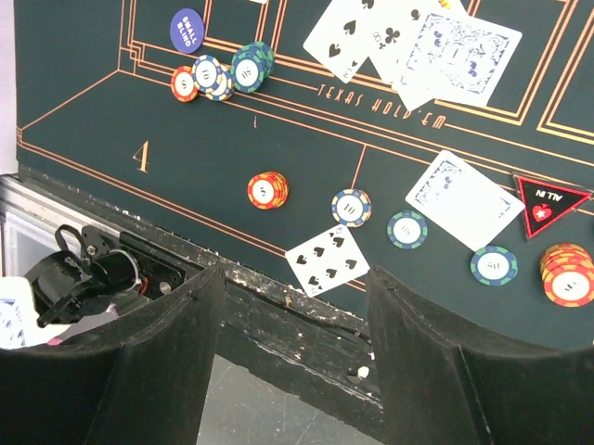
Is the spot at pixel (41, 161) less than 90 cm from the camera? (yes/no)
yes

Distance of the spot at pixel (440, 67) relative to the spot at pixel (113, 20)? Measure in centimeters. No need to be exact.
About 41 cm apart.

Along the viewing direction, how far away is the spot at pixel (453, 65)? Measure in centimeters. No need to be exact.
It's roughly 33 cm from the lens.

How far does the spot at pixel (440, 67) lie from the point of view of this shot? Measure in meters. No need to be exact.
0.34 m.

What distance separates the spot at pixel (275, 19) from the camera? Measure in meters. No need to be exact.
The camera is 0.39 m from the spot at pixel (275, 19).

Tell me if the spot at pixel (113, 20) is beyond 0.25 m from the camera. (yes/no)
yes

